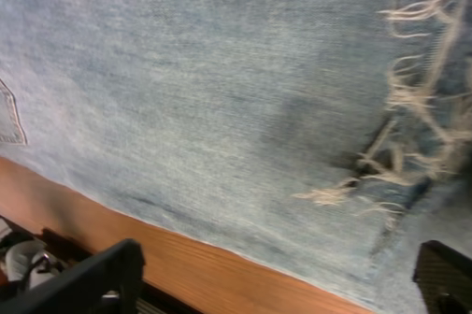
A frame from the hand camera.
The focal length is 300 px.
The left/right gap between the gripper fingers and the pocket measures 30.1 cm to the left.
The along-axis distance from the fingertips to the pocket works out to 22.9 cm.
